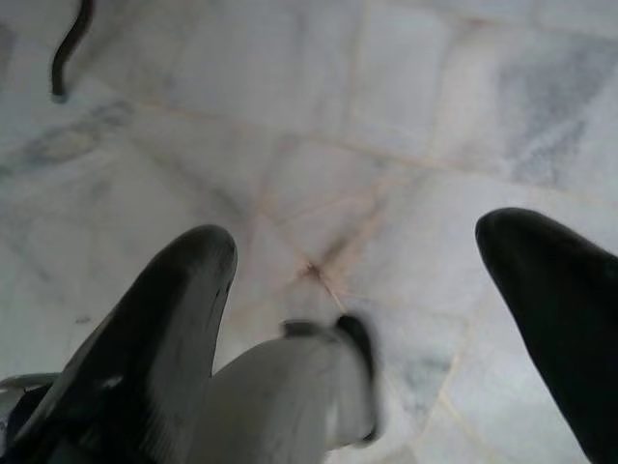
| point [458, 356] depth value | 60.7 centimetres |
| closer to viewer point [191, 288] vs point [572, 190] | point [191, 288] |
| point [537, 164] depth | 60.4 centimetres |
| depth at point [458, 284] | 61.3 centimetres |
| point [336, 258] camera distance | 64.9 centimetres |
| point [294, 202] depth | 66.8 centimetres |
